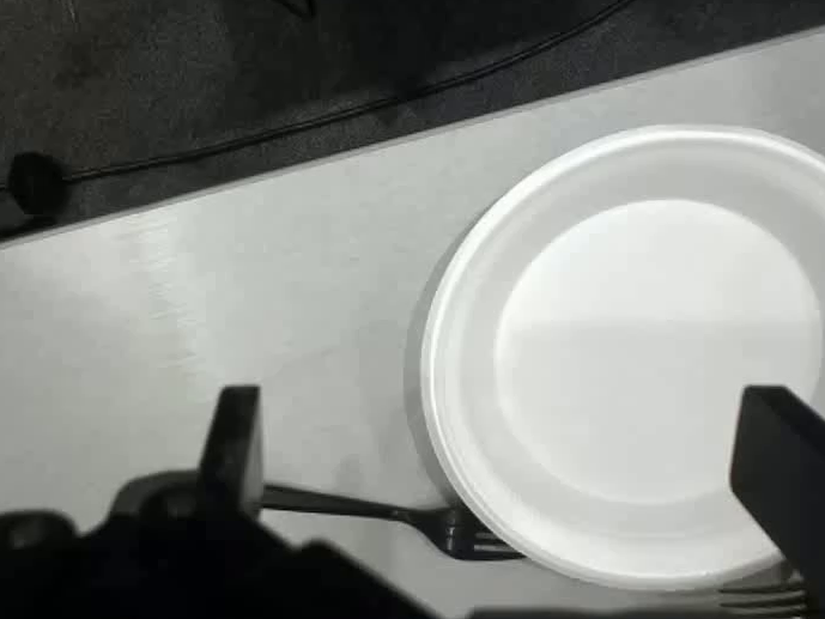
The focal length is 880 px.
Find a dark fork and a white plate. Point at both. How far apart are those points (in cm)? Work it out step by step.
Dark fork: pixel (450, 526), depth ≈ 45.5 cm
White plate: pixel (685, 268), depth ≈ 41.7 cm
Difference in the image plane ≈ 16.9 cm
Depth difference = 45.5 − 41.7 = 3.8 cm
Straight-line distance = √(difference in the image plane² + depth difference²) = √(16.9² + 3.8²) = 17.3 cm
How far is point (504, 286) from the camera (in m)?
0.423
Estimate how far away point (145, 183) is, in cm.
122.5
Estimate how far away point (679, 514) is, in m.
0.435
